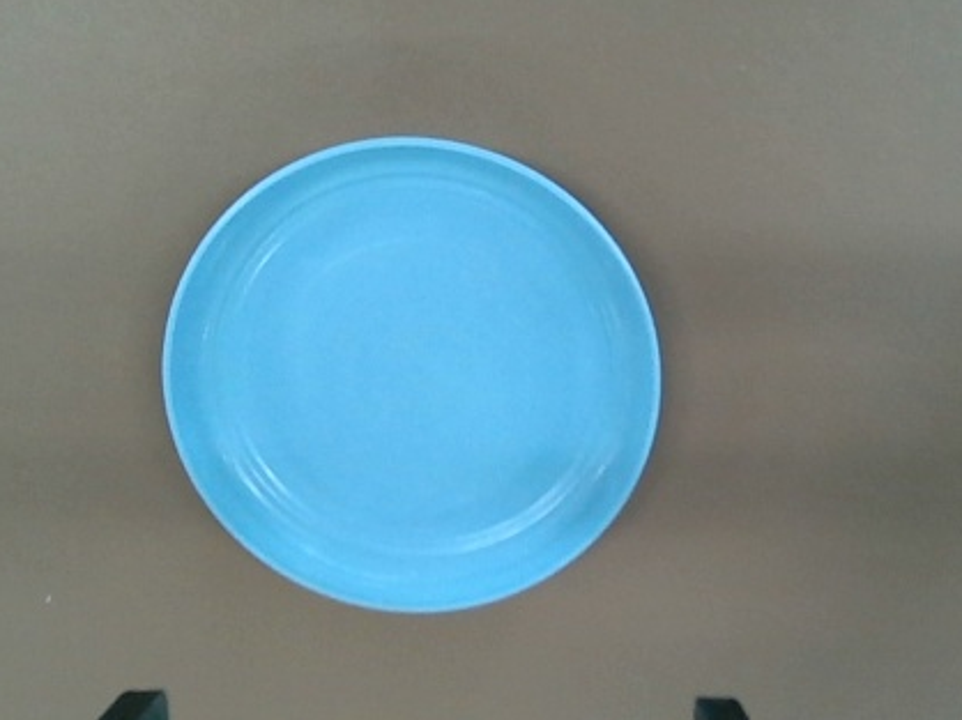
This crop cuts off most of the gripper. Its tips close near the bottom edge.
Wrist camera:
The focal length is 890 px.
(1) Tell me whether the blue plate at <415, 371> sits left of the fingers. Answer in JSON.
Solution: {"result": true}
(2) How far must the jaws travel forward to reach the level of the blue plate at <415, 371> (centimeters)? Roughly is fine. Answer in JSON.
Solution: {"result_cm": 22}
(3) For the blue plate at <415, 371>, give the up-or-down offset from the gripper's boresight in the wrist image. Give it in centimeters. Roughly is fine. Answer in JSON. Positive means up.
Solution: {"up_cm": 4}
